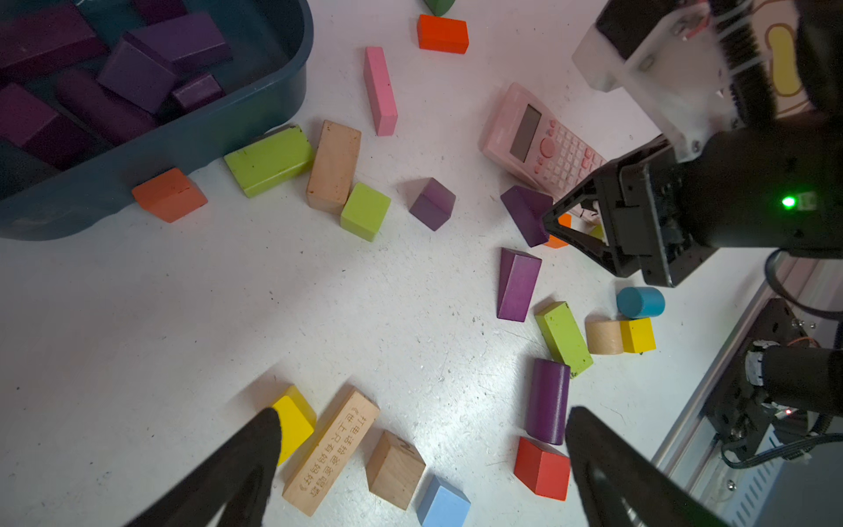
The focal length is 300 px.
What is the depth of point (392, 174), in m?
0.262
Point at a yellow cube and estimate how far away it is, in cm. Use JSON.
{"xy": [297, 416], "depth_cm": 18.6}
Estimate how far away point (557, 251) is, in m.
0.299
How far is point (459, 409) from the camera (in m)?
0.246
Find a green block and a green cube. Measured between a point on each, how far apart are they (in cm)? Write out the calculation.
Green block: at (276, 158), depth ≈ 22.2 cm
Green cube: at (364, 213), depth ≈ 22.0 cm
Offset in the image plane ≈ 7.7 cm
Depth offset = 22.2 − 22.0 = 0.2 cm
Straight-line distance = √(offset in the image plane² + depth offset²) = √(7.7² + 0.2²) = 7.7 cm
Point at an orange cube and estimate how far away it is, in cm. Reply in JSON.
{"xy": [168, 196], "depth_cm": 18.6}
